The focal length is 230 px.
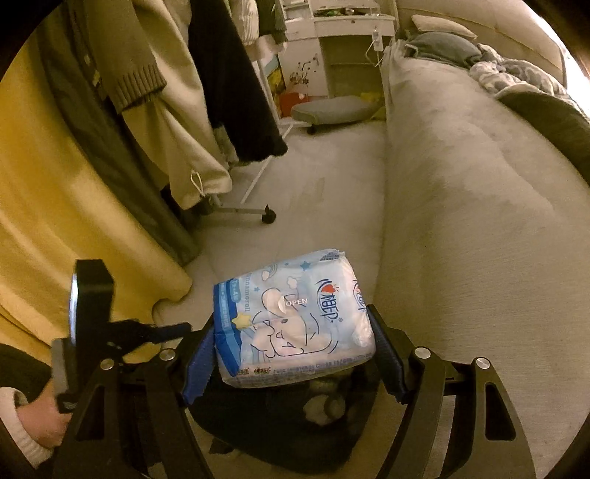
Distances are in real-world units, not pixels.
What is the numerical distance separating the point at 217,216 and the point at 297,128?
2.292ft

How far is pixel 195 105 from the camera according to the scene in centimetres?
33.2

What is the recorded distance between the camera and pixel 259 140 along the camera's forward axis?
45.7 cm

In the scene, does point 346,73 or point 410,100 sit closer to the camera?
point 410,100

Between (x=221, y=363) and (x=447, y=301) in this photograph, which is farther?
(x=447, y=301)

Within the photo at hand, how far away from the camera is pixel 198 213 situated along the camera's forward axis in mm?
783

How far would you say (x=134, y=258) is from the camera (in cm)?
45.9

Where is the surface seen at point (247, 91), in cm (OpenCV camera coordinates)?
(-9.6, -31.4, 36.9)

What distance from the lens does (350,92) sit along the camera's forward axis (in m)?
1.29

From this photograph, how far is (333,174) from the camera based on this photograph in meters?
0.85

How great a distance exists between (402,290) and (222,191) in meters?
0.39

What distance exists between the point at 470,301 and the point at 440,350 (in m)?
0.04

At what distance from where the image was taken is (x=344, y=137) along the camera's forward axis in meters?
1.00

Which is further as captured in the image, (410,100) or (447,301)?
(410,100)

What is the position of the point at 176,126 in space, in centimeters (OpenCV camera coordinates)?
(-21.8, -22.3, 33.1)

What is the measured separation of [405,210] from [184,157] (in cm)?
40.0

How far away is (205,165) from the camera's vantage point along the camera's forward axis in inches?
16.07

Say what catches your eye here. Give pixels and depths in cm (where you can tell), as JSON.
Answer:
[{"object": "bin", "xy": [280, 424], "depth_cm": 37.7}, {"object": "pale cover", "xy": [479, 221], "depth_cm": 13.3}, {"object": "grey cushion", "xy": [332, 111], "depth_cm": 102.2}, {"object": "yellow curtain", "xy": [55, 221]}]
